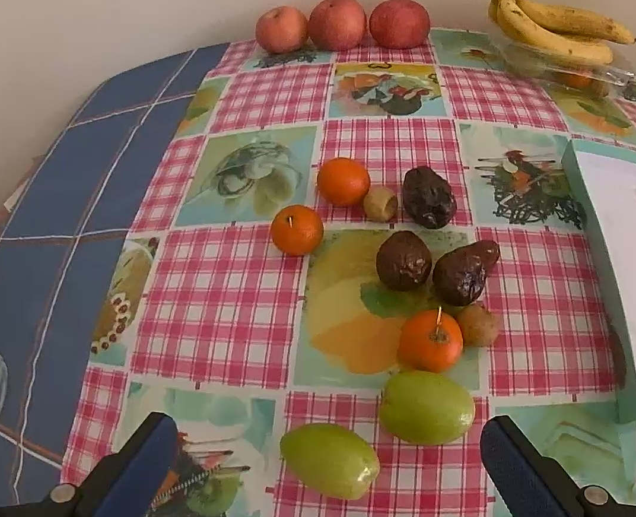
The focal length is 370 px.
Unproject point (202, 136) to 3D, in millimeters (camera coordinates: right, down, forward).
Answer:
(-122, -133, 363)

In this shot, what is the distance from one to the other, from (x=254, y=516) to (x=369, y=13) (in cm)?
58.8

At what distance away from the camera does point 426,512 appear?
0.16 m

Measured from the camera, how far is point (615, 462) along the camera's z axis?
0.14 metres

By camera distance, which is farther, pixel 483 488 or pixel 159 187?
pixel 159 187

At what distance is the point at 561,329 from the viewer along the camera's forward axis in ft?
0.66

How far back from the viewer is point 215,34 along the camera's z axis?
1.647 ft

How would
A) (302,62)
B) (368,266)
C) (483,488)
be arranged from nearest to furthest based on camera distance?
(483,488) → (368,266) → (302,62)

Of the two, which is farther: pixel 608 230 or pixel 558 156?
pixel 558 156

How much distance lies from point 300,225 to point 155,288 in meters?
0.13

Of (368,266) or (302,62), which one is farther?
(302,62)

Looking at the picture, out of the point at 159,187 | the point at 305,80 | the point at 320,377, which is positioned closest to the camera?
the point at 320,377

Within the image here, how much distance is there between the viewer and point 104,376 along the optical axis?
0.773ft

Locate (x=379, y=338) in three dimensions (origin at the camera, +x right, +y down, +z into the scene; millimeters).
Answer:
(38, 49, 220)

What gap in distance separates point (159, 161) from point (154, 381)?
0.24 m

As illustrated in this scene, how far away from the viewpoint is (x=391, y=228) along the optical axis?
263 millimetres

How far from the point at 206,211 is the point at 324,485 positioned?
0.770 feet

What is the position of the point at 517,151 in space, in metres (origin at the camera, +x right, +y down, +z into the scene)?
(0.179, -0.103, 0.287)

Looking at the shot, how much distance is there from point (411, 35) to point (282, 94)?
18.6cm

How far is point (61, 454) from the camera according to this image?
20.2cm

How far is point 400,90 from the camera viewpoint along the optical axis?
349 millimetres

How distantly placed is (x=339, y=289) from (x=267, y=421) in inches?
3.85

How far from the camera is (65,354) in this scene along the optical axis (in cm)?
25.2
